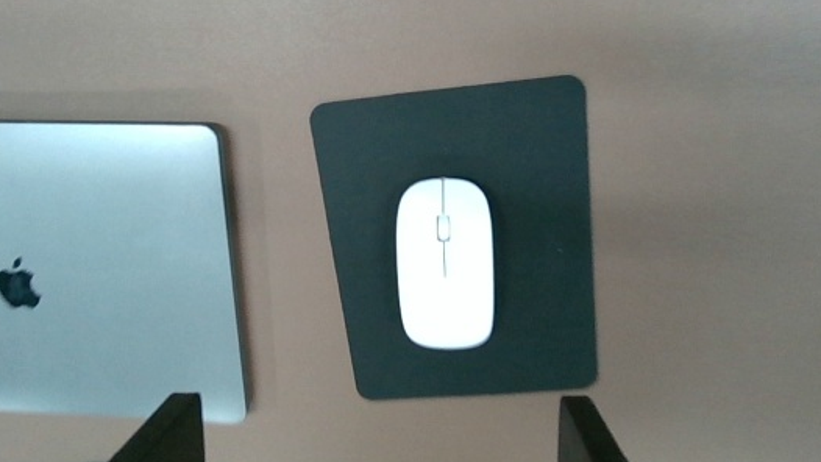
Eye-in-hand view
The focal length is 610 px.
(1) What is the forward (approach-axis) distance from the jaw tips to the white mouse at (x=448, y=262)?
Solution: ~20.4 centimetres
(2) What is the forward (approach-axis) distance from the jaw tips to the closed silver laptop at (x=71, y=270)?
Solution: ~23.4 centimetres
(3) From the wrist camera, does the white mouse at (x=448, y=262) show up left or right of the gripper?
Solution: Right
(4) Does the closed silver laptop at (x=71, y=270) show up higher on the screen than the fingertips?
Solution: Yes
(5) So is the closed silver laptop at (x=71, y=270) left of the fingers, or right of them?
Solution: Left
